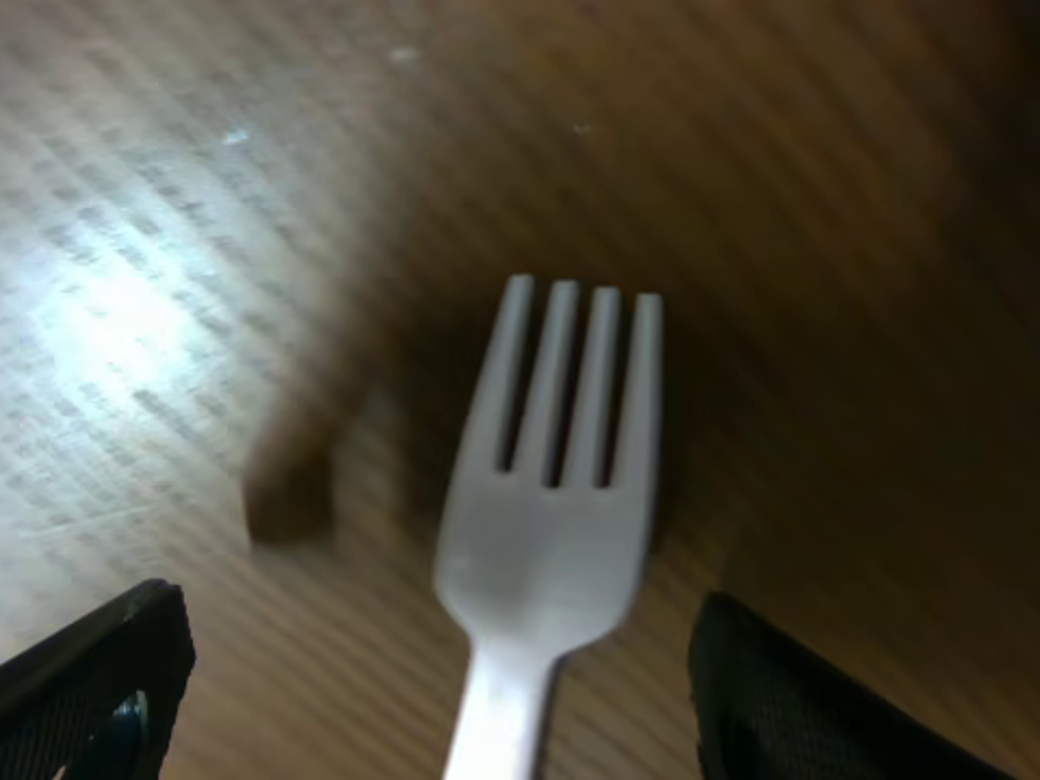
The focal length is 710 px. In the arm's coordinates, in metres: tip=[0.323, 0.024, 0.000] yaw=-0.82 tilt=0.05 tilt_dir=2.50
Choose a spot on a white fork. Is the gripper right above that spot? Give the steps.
White fork: pixel (544, 544)
Going straight down, the gripper lands at: (433, 572)
Error right in the picture: about 0.015 m
Error up in the picture: about 0.015 m
Picture right, in the arm's axes = (cos(yaw), sin(yaw)) = (cos(-0.82), sin(-0.82)) = (0.682, -0.731)
Picture up, in the arm's axes = (-sin(yaw), cos(yaw)) = (0.731, 0.682)
Move = error right * picture right + error up * picture up = 0.015 * (0.682, -0.731) + 0.015 * (0.731, 0.682) = (0.021, -0.001) m
New position = tip + move = (0.323, 0.024) + (0.021, -0.001) = (0.344, 0.023) m
Length of the move = sqrt(0.021^2 + (-0.001)^2) = 0.021 m
Lined up (within 0.02 m)? 0.021 >= 0.02, so no
